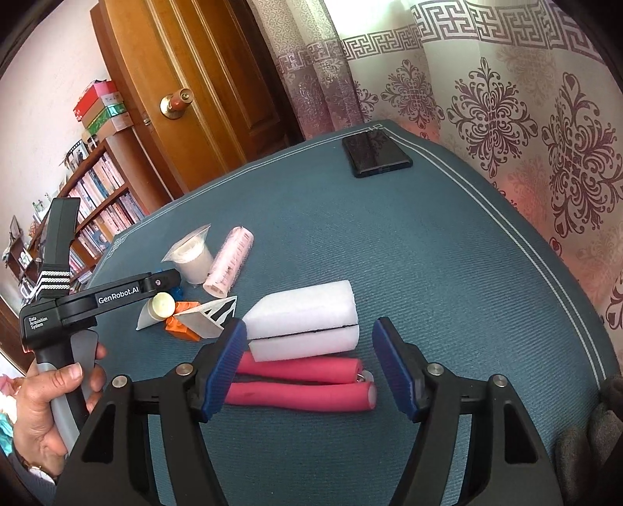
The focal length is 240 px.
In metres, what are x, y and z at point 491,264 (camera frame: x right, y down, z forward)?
(0.139, 0.003, 0.142)

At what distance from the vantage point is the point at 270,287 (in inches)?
7.99

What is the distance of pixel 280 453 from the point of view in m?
0.11

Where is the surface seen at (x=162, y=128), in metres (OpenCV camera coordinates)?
(-0.340, -0.308, 0.424)

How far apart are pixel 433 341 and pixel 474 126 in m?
0.23

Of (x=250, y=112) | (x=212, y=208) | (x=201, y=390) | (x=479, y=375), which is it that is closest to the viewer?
(x=201, y=390)

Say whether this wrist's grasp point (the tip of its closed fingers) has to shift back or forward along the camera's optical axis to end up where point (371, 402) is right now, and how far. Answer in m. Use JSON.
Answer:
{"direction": "back", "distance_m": 0.028}

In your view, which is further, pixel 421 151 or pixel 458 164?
pixel 421 151

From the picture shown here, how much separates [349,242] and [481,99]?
8.44 inches

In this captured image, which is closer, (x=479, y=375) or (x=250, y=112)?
(x=479, y=375)

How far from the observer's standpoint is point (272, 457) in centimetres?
10.5

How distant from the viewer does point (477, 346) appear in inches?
4.31

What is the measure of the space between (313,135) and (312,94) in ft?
0.34

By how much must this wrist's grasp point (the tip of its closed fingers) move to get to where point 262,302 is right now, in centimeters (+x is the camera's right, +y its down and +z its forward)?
(-2.7, -1.1, 0.9)

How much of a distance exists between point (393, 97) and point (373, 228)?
36.2cm

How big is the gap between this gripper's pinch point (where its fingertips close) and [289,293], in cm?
2.4

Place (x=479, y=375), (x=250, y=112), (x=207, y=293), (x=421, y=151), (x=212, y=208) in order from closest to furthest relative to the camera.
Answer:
1. (x=479, y=375)
2. (x=207, y=293)
3. (x=421, y=151)
4. (x=212, y=208)
5. (x=250, y=112)

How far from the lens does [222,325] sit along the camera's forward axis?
0.571ft

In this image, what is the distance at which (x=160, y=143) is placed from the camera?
435 millimetres

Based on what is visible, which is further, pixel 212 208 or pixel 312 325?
pixel 212 208

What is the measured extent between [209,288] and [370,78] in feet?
1.53

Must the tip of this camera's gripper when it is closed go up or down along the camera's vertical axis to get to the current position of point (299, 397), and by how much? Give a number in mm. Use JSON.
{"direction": "down", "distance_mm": 39}

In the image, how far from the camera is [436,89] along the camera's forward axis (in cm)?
20.2

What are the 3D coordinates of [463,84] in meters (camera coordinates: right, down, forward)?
(0.163, -0.182, 0.158)

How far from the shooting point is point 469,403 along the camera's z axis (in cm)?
5.6

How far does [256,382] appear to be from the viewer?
138 millimetres
